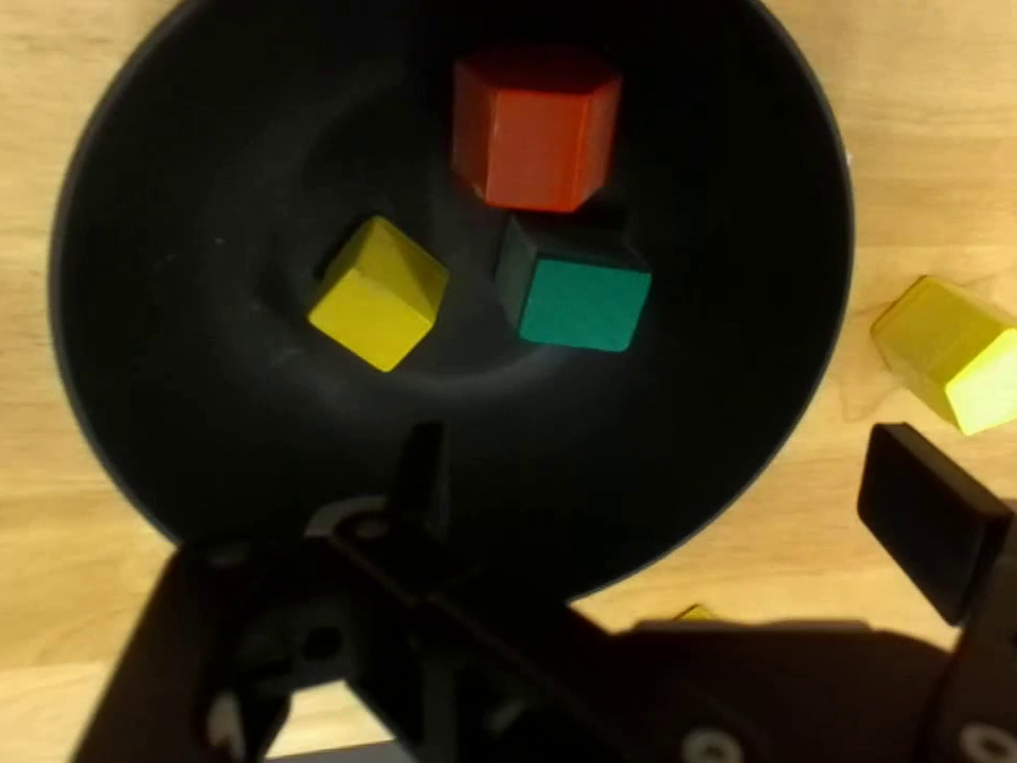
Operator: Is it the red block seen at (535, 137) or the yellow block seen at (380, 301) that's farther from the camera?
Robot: the yellow block
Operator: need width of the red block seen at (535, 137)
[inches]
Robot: roughly 1.5 inches
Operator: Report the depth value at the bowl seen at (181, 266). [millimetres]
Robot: roughly 180 millimetres
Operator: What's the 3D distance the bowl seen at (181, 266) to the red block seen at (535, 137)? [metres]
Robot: roughly 0.087 metres
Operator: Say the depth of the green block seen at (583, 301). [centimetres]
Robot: roughly 20.0 centimetres
